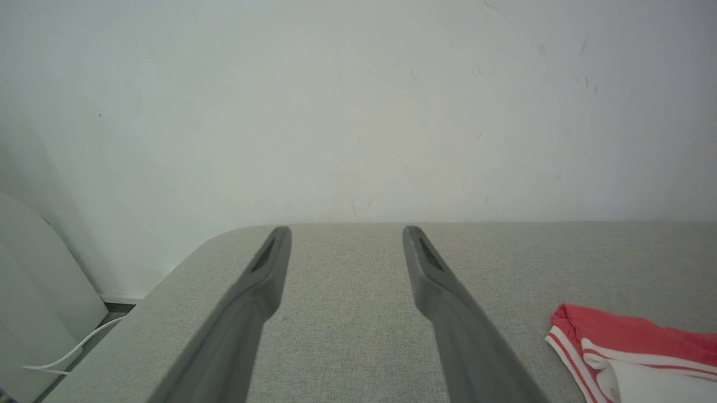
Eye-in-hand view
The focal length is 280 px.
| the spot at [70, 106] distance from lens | 53.6 cm |
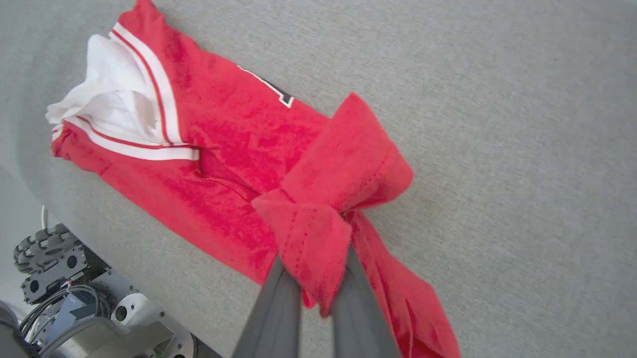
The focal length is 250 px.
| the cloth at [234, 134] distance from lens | 20.2 cm |
